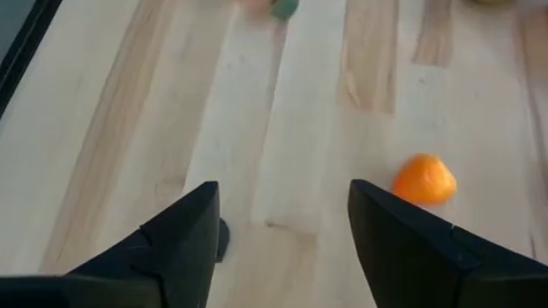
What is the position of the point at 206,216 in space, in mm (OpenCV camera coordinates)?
(-15, 14, 86)

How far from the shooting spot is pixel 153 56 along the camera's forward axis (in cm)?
27.8

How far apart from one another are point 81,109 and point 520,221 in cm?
30.3

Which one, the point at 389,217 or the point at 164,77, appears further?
the point at 164,77

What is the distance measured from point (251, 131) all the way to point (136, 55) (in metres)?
0.108

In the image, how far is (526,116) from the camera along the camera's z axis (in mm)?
274

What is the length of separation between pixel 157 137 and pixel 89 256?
0.086 m

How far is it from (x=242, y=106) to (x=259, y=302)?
0.424ft

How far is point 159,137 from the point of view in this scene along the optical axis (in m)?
0.254

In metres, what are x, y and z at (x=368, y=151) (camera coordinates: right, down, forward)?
(0.064, -0.002, 0.258)

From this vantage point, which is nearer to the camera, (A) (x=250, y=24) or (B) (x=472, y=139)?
(B) (x=472, y=139)

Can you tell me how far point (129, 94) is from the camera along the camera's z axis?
26.5 cm

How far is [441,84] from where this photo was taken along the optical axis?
0.922 feet

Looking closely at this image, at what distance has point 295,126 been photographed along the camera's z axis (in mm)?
262

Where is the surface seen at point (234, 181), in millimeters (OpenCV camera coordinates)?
(-26, 17, 246)

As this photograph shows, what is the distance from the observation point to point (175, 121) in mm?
259

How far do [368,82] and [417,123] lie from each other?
0.045 metres

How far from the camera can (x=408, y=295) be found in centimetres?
7.7

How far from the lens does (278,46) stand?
0.287 m

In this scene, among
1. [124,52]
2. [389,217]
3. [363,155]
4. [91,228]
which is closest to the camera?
[389,217]

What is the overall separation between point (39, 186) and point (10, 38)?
0.133 m

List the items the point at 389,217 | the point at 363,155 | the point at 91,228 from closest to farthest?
the point at 389,217 < the point at 91,228 < the point at 363,155

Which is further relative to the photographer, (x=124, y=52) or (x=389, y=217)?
(x=124, y=52)
